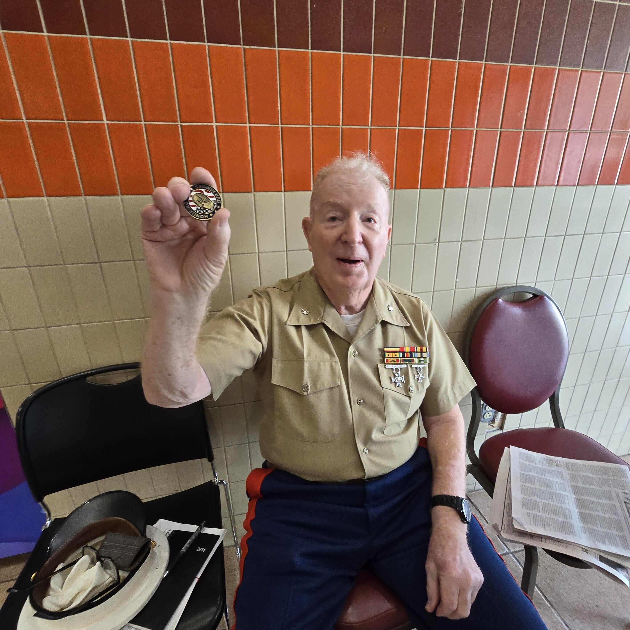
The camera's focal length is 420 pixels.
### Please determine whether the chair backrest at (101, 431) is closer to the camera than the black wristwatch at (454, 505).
No

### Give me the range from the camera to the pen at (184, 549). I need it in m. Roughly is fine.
Approx. 0.73 meters

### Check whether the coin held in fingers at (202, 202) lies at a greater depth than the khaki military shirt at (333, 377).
No

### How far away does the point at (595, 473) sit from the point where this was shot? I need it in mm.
Approx. 873 millimeters

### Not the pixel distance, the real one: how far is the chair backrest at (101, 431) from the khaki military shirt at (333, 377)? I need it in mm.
Approx. 498 millimeters

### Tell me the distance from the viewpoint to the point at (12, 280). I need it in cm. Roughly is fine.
Approx. 80 centimeters

